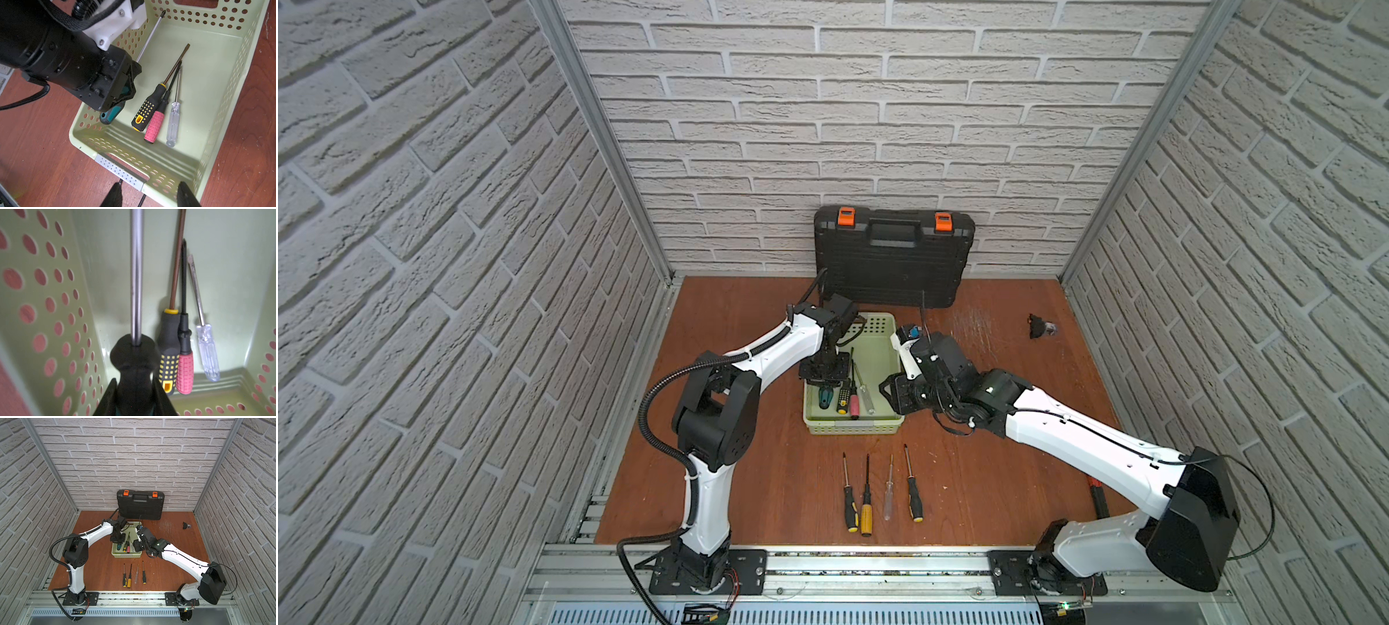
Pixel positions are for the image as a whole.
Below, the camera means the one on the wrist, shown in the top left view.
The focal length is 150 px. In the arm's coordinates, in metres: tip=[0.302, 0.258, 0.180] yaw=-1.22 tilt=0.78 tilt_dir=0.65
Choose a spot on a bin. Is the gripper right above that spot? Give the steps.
Bin: pixel (242, 69)
Spot straight below the gripper: (180, 167)
Error right in the picture ≈ 0.092 m
Error up in the picture ≈ 0.117 m
Picture right, in the arm's axes = (cos(yaw), sin(yaw)) = (cos(-1.22), sin(-1.22)) = (0.344, -0.939)
Picture up, in the arm's axes = (-sin(yaw), cos(yaw)) = (0.939, 0.344)
Move = error right × picture right + error up × picture up = 0.092 × (0.344, -0.939) + 0.117 × (0.939, 0.344) = (0.142, -0.046) m
New position = tip + move = (0.302, 0.258) + (0.142, -0.046) = (0.444, 0.212) m
Distance to move = √(0.142² + (-0.046)²) = 0.149 m
Lined up (within 0.02 m)? 0.149 ≥ 0.02, so no
